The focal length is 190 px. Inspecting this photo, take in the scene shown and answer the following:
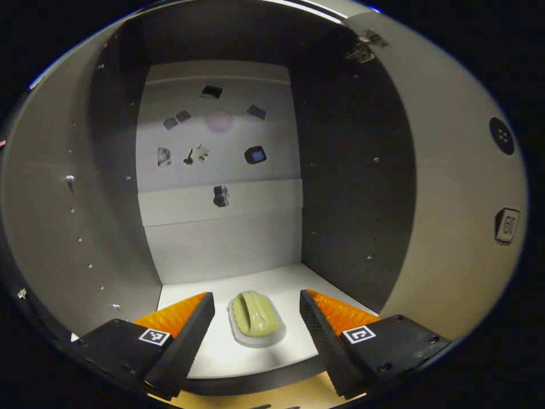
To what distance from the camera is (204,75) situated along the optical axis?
1.012 feet

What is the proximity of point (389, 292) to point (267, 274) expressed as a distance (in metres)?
0.294

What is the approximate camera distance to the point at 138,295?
19.3 centimetres

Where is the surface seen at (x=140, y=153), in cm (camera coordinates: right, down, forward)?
(-27.4, -12.6, 29.5)

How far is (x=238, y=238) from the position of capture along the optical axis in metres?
0.404

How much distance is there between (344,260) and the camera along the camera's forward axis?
1.081 feet

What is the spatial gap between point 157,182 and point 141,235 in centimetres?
13.0

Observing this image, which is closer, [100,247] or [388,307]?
[100,247]

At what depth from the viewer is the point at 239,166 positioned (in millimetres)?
380

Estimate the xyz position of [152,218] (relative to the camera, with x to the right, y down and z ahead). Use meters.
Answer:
(-0.250, 0.033, 0.319)

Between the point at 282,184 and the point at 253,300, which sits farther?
the point at 282,184

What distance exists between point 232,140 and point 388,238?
14.32 inches

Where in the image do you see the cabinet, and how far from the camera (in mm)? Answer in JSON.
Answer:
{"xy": [211, 250], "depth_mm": 384}

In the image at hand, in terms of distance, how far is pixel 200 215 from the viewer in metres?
0.363

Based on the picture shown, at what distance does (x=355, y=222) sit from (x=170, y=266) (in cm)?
40.2

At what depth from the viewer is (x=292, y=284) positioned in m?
0.373

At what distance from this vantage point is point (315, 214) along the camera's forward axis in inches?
16.08

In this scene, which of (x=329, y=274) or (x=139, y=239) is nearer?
(x=139, y=239)
